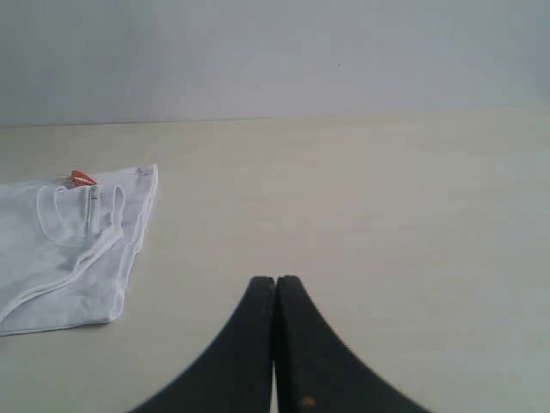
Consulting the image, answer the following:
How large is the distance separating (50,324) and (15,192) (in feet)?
0.736

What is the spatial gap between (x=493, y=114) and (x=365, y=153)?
0.239m

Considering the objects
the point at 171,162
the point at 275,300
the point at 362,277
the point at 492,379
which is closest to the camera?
the point at 275,300

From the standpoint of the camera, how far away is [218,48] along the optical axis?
601 mm

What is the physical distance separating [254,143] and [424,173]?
0.232m

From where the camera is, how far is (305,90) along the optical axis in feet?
2.109

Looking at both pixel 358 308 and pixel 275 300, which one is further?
pixel 358 308

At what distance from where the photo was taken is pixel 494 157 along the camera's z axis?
541 mm

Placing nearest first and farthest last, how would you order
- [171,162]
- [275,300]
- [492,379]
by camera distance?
[275,300] → [492,379] → [171,162]

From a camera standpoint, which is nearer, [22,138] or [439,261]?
[439,261]

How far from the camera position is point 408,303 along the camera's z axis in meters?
0.349

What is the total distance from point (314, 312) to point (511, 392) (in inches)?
10.35

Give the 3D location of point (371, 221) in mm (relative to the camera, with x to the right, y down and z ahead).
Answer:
(102, 32, 441)

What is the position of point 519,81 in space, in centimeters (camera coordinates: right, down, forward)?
(36.4, -16.1, 63.3)

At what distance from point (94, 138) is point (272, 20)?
31.3 cm

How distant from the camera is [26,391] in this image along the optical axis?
0.299 meters

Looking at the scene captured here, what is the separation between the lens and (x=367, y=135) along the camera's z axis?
609mm

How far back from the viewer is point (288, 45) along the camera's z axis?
0.598m

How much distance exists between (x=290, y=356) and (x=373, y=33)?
0.580 m

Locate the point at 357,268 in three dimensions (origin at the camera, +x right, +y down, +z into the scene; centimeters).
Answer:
(7.6, 7.0, 38.5)

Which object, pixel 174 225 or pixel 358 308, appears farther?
pixel 174 225

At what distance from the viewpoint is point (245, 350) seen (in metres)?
0.079

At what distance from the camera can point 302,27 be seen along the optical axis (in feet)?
1.910
